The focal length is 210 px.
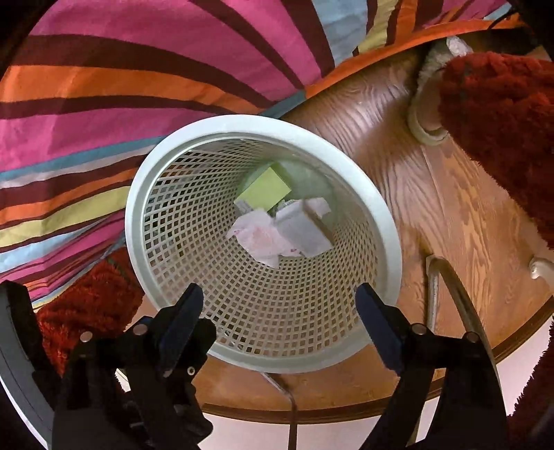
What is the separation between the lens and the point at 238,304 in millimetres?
278

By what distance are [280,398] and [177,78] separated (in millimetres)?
954

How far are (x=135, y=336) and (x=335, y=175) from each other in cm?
13.2

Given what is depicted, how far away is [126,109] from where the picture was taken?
0.075 metres

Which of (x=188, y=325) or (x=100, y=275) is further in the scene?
(x=100, y=275)

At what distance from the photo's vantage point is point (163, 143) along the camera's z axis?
128 millimetres

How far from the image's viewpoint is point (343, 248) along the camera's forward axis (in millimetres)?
273

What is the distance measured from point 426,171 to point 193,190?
0.364m

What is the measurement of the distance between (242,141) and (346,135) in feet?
0.715

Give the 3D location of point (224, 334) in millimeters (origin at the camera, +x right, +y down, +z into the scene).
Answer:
(-70, 133, 235)

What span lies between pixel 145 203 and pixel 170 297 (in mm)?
118

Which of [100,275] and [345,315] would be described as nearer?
[345,315]

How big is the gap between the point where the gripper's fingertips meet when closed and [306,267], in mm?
214

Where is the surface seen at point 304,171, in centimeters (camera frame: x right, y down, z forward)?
(3.8, -8.9, 32.4)

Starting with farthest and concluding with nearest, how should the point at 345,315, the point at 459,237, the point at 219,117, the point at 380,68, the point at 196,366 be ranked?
the point at 459,237, the point at 380,68, the point at 345,315, the point at 219,117, the point at 196,366

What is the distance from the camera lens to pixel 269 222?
296mm

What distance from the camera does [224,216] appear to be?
0.333 metres

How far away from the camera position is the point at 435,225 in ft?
1.055

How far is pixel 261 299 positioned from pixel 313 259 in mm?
112

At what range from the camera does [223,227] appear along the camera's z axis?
330mm

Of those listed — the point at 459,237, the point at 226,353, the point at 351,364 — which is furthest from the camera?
the point at 351,364

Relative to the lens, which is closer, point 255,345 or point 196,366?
point 196,366

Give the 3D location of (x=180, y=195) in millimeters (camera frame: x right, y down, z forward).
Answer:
(-111, -36, 214)

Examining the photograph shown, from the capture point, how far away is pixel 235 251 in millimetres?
341

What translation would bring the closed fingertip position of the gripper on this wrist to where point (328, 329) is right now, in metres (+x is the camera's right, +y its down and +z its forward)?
(0.050, 0.070, 0.073)

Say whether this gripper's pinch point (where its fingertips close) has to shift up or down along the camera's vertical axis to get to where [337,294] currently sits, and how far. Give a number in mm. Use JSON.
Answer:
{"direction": "down", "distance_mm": 42}

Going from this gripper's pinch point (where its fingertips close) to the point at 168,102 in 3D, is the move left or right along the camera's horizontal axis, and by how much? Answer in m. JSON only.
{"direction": "left", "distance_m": 0.067}
